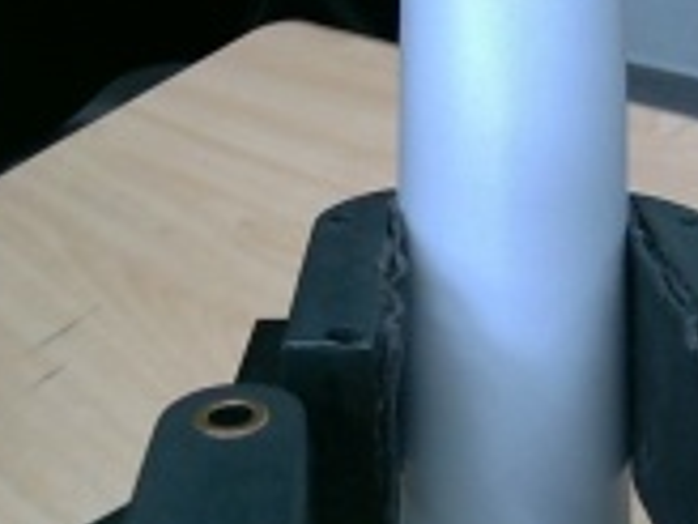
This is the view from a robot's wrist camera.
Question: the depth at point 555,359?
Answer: 9 centimetres

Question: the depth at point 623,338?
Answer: 9 centimetres

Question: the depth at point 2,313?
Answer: 43 centimetres

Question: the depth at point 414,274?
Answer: 9 centimetres

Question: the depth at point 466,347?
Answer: 9 centimetres

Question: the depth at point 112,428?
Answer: 37 centimetres

